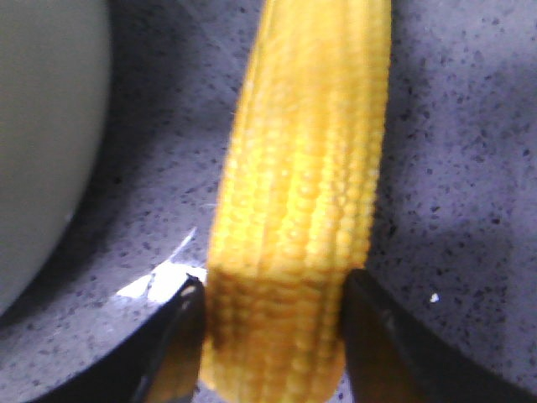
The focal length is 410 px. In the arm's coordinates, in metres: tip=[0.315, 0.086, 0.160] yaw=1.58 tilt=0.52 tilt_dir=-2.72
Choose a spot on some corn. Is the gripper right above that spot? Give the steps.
Corn: pixel (291, 227)
Going straight down, the gripper lands at: (274, 304)
Gap right in the picture ≈ 0.007 m
Gap up in the picture ≈ 0.021 m
Picture right, in the arm's axes = (cos(yaw), sin(yaw)) = (cos(1.58), sin(1.58)) = (-0.009, 1.000)
Picture up, in the arm's axes = (-sin(yaw), cos(yaw)) = (-1.000, -0.009)
Move = gap right * picture right + gap up * picture up = 0.007 * (-0.009, 1.000) + 0.021 * (-1.000, -0.009) = (-0.021, 0.007) m
Goal = tip + move = (0.315, 0.086) + (-0.021, 0.007) = (0.294, 0.093) m
Distance to move = sqrt((-0.021)^2 + 0.007^2) = 0.022 m
Lined up (within 0.02 m)? 0.022 >= 0.02, so no
